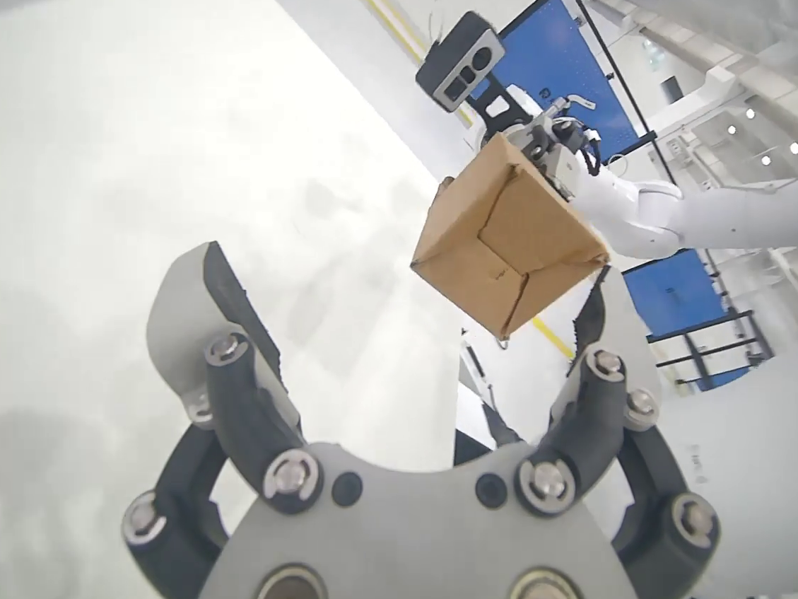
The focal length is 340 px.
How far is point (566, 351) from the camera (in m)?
2.465
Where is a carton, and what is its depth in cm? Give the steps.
Location: (503, 246)
Opposite edges: (444, 295), (557, 193)
Apparent span = √((557 - 444)² + (295 - 193)²) = 152 px
Physical span ≈ 8.6 cm
Distance = focal length · physical span / apparent span = 340 · 8.6 / 152 = 19.2 cm
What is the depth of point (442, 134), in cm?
247.7
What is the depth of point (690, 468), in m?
0.331
